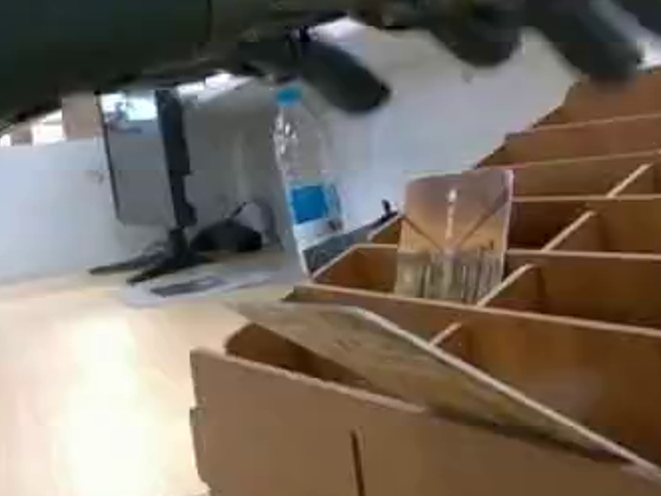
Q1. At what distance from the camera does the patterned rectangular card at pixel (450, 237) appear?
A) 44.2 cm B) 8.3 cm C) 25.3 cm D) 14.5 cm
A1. C) 25.3 cm

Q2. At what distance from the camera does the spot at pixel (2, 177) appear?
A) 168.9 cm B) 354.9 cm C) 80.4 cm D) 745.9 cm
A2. A) 168.9 cm

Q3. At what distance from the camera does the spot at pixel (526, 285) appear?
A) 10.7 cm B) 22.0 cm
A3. B) 22.0 cm

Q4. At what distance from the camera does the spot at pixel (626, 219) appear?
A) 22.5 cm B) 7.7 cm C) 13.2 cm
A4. A) 22.5 cm

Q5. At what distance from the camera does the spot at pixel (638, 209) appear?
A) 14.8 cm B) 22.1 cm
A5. B) 22.1 cm

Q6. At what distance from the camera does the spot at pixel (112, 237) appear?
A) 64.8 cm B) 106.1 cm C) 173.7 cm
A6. C) 173.7 cm

